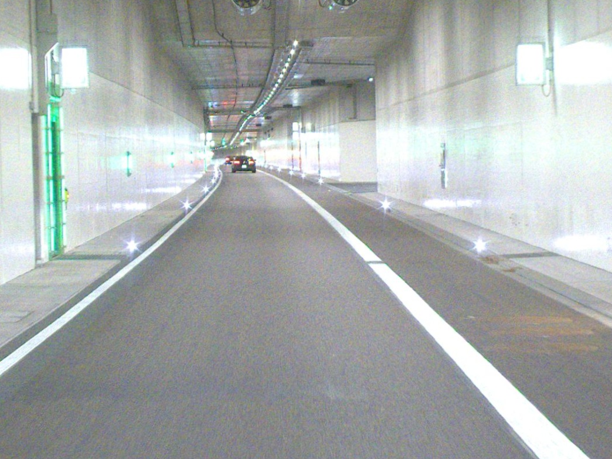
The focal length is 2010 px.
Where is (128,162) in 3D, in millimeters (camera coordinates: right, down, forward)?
(-3593, -1353, 40721)

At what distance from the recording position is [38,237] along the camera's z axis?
25.5 m

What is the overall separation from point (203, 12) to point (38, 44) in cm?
3073

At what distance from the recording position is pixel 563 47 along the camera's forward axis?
29.9 m

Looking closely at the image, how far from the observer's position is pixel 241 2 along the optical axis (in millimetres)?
56233

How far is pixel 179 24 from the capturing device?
5884cm

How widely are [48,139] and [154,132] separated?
2165cm

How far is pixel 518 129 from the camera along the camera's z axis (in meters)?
37.0

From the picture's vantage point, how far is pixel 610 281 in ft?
77.6

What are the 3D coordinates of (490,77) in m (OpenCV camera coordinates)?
(3.82, -3.13, 41.42)

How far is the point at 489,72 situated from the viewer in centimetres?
4199

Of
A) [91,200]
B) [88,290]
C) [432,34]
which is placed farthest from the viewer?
[432,34]

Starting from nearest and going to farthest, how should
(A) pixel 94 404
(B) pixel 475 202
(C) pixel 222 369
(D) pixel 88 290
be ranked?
(A) pixel 94 404 → (C) pixel 222 369 → (D) pixel 88 290 → (B) pixel 475 202

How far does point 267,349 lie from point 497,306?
5160mm

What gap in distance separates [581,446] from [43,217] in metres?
16.5

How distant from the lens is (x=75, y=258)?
28780 mm

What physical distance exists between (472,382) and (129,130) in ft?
92.4

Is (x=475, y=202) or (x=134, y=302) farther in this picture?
(x=475, y=202)

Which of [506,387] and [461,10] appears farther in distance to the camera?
[461,10]

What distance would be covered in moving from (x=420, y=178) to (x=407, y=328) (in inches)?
1814

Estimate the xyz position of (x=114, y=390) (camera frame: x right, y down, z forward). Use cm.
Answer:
(-126, 105, 1321)

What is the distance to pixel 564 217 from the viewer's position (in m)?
31.0

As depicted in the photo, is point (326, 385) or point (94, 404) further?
point (326, 385)
